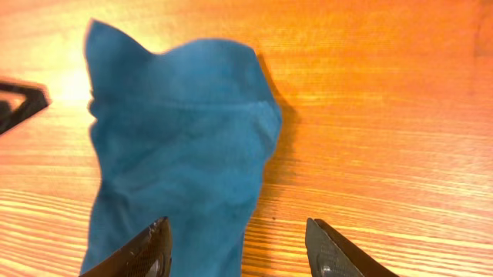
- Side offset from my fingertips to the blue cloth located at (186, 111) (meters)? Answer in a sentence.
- The lateral move that lines the hand up with the blue cloth located at (186, 111) is 0.067 meters to the left.
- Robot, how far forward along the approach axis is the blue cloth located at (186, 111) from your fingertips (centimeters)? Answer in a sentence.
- Depth-wise, along the approach, the blue cloth located at (186, 111) lies in front of the fingers by 19.7 centimeters.
